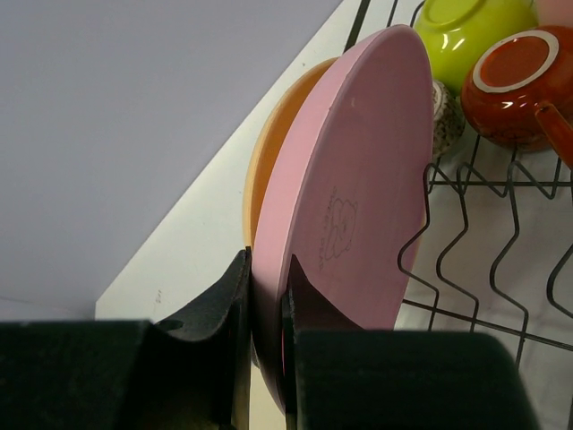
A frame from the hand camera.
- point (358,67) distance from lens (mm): 119
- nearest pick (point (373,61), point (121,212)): point (373,61)
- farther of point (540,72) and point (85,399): point (540,72)
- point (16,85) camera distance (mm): 501
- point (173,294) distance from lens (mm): 598
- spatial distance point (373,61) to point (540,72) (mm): 141
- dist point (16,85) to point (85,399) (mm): 635
